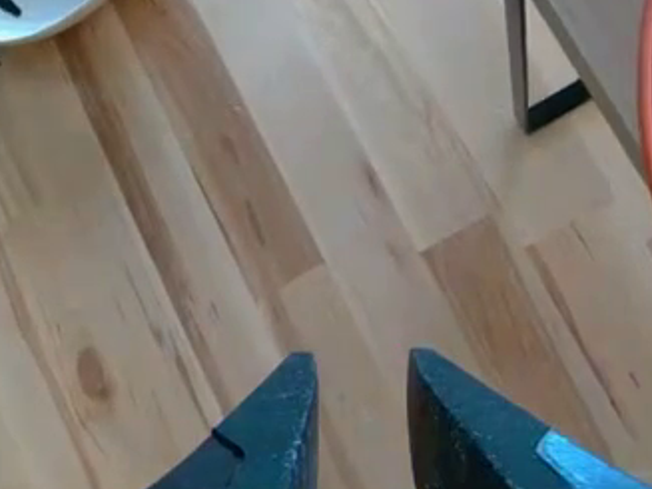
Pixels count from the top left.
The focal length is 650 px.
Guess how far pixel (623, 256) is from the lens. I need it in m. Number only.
0.298

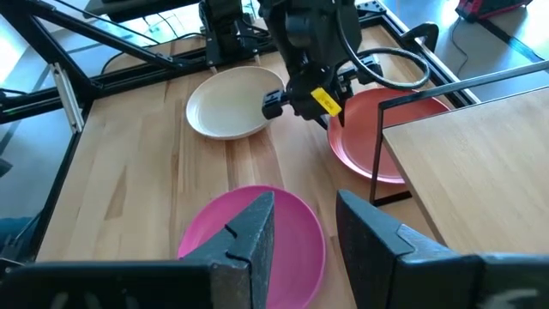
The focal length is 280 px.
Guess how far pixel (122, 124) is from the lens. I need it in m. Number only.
0.599

